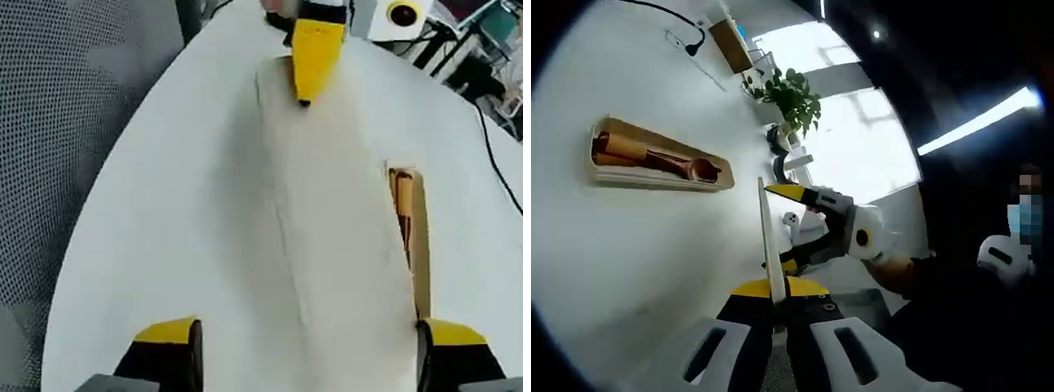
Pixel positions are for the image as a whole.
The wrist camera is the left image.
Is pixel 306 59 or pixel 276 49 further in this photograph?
pixel 276 49

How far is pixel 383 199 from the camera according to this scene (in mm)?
115

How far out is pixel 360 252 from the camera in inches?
4.35

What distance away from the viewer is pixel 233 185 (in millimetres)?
226

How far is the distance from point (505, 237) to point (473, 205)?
94 millimetres

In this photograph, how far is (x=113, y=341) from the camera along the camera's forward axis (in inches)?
5.72

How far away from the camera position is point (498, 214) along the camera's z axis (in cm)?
31.9

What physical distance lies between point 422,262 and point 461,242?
0.107m

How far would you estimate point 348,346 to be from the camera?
0.323 feet

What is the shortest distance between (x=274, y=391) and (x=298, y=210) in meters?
0.133

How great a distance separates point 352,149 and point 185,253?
134 mm

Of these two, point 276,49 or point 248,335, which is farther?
point 276,49

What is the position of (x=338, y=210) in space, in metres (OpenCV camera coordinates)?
(0.033, 0.006, 0.115)

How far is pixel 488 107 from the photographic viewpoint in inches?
86.59

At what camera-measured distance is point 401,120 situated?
0.346m

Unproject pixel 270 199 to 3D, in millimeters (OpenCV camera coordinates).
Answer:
(8, 3, 228)

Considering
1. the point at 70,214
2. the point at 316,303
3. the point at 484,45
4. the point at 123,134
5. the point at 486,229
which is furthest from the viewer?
the point at 484,45

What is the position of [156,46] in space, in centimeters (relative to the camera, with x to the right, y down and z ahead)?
(-12.7, -16.8, 26.4)

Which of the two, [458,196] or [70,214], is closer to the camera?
[70,214]

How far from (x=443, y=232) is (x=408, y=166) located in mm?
92

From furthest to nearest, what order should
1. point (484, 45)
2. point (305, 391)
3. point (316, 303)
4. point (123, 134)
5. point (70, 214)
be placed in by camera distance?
point (484, 45) → point (123, 134) → point (70, 214) → point (305, 391) → point (316, 303)

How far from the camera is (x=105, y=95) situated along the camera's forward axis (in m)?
0.216

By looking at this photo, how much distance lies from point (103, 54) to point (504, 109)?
2.744 metres
